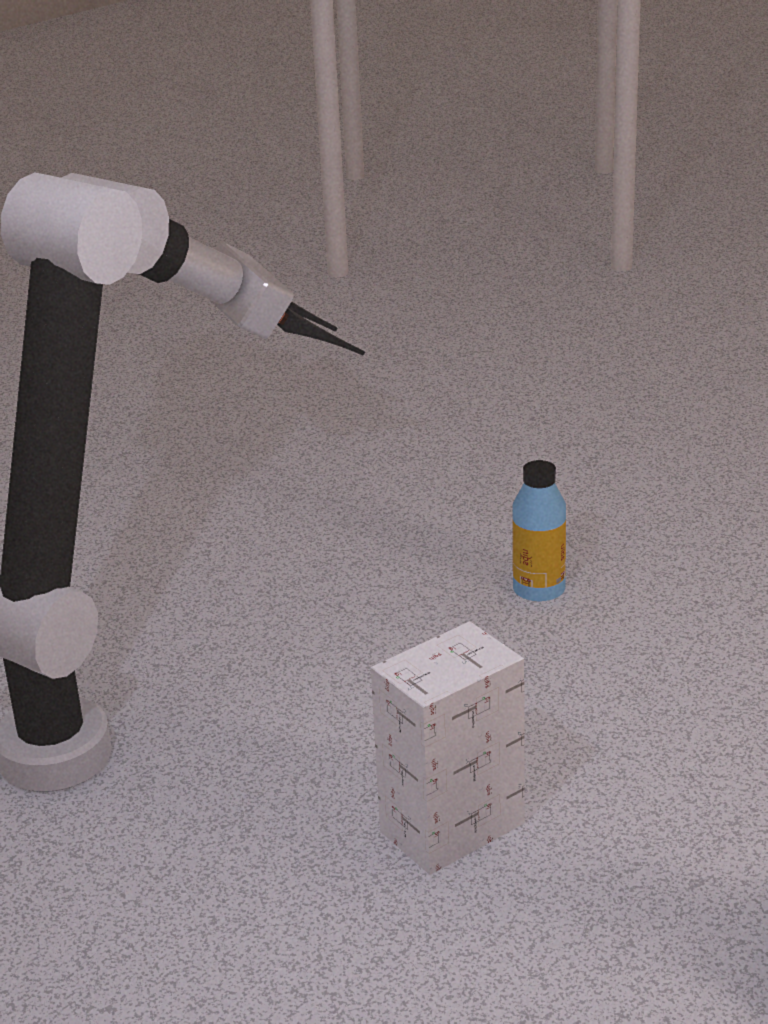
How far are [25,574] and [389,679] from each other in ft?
1.001

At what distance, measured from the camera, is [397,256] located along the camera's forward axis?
2.381 meters

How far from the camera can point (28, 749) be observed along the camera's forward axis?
141.4cm

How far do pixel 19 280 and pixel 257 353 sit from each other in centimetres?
43.2

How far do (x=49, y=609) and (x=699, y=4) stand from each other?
8.288 feet

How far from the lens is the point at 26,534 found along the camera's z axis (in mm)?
1343

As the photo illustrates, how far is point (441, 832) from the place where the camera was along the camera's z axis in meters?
1.303

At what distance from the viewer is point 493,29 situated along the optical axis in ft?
11.000

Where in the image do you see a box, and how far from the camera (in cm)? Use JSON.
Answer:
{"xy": [449, 745], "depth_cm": 126.9}

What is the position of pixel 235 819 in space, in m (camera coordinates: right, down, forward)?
(-0.118, 0.245, 1.382)

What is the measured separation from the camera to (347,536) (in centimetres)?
174.9

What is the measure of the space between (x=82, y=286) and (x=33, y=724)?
363 mm

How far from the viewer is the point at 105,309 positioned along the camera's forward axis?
7.441 feet

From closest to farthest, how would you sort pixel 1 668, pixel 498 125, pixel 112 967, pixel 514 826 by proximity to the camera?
pixel 112 967 → pixel 514 826 → pixel 1 668 → pixel 498 125

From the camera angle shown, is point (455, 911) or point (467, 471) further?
point (467, 471)

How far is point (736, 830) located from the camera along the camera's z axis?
134.5 centimetres

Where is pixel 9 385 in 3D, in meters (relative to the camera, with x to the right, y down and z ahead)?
(-0.450, -0.152, 2.084)

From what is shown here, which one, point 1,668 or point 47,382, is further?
point 1,668
